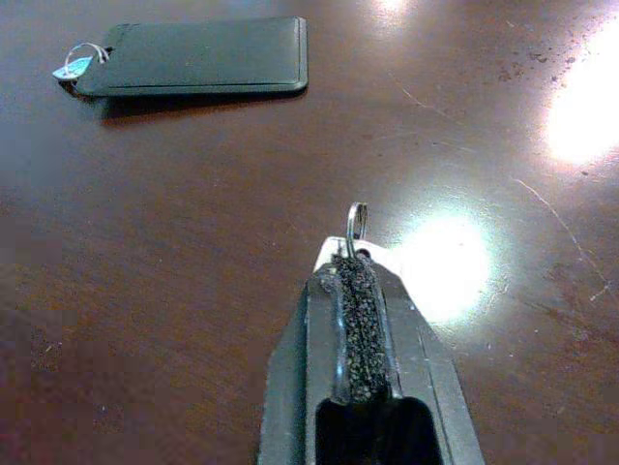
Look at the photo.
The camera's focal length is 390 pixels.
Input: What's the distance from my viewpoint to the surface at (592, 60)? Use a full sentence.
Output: The surface at (592, 60) lies at roughly 7.6 inches from the camera.
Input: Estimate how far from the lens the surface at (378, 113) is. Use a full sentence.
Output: The surface at (378, 113) appears at a camera distance of 7.1 inches.
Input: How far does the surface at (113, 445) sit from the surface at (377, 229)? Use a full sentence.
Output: The Euclidean distance from the surface at (377, 229) to the surface at (113, 445) measures 4.0 inches.
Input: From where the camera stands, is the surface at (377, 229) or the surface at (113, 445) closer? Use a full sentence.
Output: Checking the surface at (377, 229) against the surface at (113, 445), the one with less depth is the surface at (113, 445).
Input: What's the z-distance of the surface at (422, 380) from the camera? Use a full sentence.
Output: The z-distance from the camera to the surface at (422, 380) is 2.6 inches.
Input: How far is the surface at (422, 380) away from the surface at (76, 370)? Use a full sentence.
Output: Measured point to point, the surface at (422, 380) and the surface at (76, 370) are 4.1 inches apart.
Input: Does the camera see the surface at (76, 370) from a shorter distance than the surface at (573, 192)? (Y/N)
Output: Y
